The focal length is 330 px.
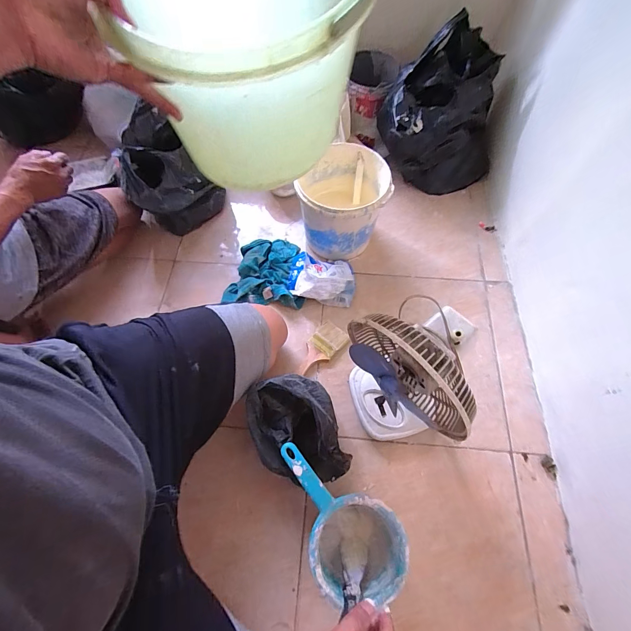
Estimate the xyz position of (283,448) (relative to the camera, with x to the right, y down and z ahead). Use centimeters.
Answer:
(-5.4, 22.5, 55.5)

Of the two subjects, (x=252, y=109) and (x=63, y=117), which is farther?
(x=63, y=117)

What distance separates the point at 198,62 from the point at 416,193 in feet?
2.566

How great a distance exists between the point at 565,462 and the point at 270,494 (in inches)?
22.22

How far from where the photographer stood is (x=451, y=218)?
915 millimetres

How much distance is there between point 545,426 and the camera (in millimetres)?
671

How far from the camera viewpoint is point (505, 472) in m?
0.636

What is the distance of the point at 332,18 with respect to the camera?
319 millimetres

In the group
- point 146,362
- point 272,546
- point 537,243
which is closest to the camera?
point 146,362

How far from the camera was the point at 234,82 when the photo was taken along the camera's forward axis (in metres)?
0.324

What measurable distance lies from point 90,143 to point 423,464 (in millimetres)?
1316

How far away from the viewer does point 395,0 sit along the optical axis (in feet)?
3.069

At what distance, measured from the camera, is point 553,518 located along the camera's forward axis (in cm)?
59.9

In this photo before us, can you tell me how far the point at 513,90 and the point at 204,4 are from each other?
772 mm

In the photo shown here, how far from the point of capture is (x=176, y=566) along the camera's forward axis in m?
0.394

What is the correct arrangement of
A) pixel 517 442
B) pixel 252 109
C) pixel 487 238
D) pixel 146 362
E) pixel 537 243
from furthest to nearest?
1. pixel 487 238
2. pixel 537 243
3. pixel 517 442
4. pixel 146 362
5. pixel 252 109

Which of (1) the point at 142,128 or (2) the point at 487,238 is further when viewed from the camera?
(2) the point at 487,238

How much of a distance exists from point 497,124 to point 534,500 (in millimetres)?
925

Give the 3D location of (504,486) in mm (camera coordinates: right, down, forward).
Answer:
(361, 327, 626)

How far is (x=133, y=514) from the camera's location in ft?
0.986

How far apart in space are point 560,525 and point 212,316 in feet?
2.390

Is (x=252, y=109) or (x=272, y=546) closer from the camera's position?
(x=252, y=109)

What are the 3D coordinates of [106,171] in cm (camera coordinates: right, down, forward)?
(-62.9, -43.3, 98.6)
